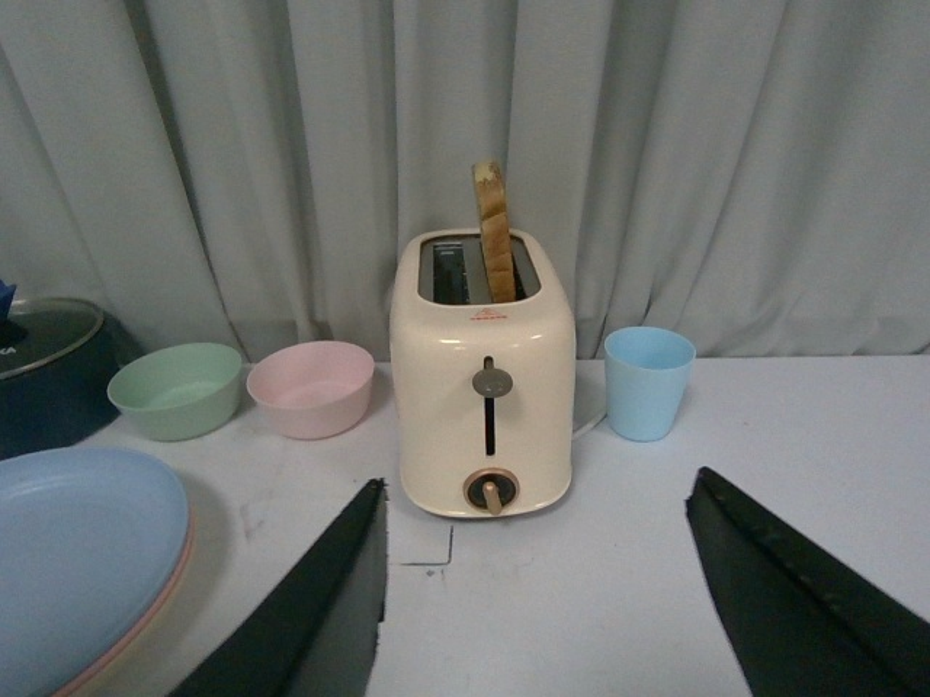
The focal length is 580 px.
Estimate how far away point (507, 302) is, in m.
0.420
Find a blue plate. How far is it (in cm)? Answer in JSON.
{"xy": [95, 522], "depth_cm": 43.2}
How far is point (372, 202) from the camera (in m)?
0.515
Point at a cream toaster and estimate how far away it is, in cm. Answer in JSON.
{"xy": [483, 369], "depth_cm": 35.2}
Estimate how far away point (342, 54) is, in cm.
44.6
